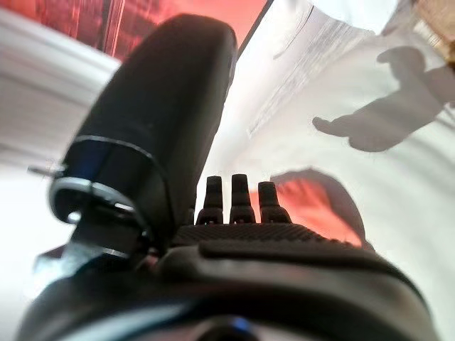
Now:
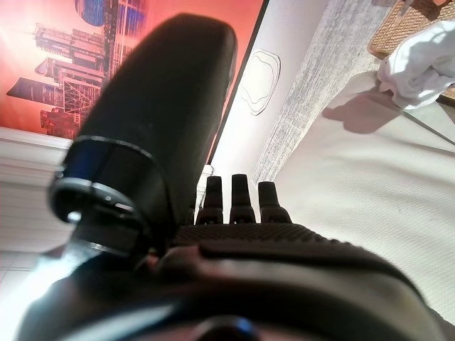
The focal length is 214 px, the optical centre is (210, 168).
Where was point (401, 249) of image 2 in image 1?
[360, 190]
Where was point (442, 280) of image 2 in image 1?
[386, 220]
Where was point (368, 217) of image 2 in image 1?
[342, 160]
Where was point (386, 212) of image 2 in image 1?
[360, 158]
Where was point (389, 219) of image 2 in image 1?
[361, 164]
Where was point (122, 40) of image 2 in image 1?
out of view
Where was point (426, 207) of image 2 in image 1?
[399, 160]
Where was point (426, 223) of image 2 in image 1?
[393, 173]
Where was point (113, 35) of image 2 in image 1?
out of view
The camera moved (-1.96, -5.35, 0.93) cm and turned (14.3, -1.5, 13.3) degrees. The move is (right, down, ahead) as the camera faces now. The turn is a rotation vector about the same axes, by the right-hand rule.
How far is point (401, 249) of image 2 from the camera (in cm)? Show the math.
In image 1: (360, 190)
Lens distortion: small
Without the rotation = (360, 190) rotated by (-14.3, 1.5, -13.3) degrees = (382, 208)
Disparity in y = 208 − 249 = -41 px
Pixels from centre = 208 − 168 = 40 px
Depth = (focal length × move down − pixels from centre × move ahead) / disparity = (214 × (-5.35) − 40 × 0.93) / (-41) = (-1144.9 − 37.2) / (-41) = -1182.1 / (-41) = 28.8 cm
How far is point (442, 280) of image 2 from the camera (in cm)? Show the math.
In image 1: (386, 220)
Lens distortion: small
Without the rotation = (386, 220) rotated by (-14.3, 1.5, -13.3) degrees = (424, 234)
Disparity in y = 234 − 280 = -46 px
Pixels from centre = 234 − 168 = 66 px
Depth = (focal length × move down − pixels from centre × move ahead) / disparity = (214 × (-5.35) − 66 × 0.93) / (-46) = (-1144.9 − 61.38) / (-46) = -1206.28 / (-46) = 26.2 cm
